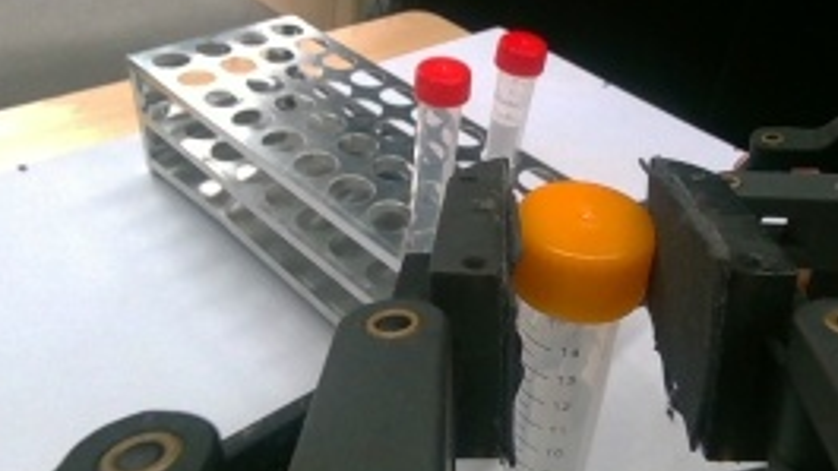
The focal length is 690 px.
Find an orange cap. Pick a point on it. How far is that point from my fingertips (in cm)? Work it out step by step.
Where the fingertips would meet: pixel (569, 220), depth ≈ 11.2 cm
Orange cap: pixel (580, 273), depth ≈ 9.0 cm
Forward = object depth − fingertip depth = 9.0 − 11.2 = -2.2 cm
Right of the fingertips ≈ -0.1 cm
Down from the fingertips ≈ 0.7 cm
Distance = √(forward² + right² + down²) = √((-2.2)² + (-0.1)² + 0.7²) = 2.3 cm
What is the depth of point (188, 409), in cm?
27.6
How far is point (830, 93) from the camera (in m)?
1.004
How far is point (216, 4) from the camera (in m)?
2.235
